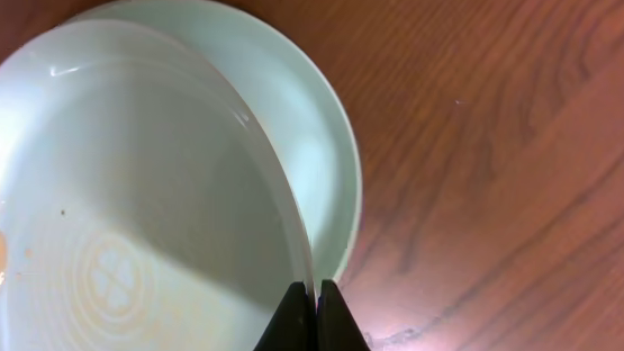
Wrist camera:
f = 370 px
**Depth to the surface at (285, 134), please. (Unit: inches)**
7.8

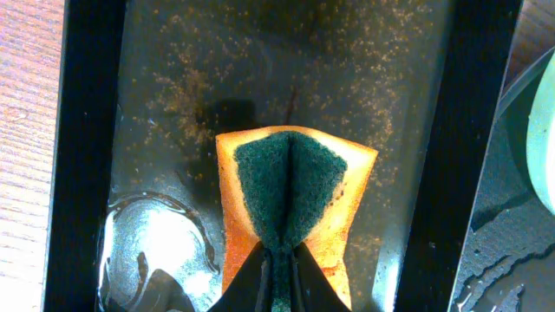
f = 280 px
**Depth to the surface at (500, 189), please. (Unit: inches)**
7.5

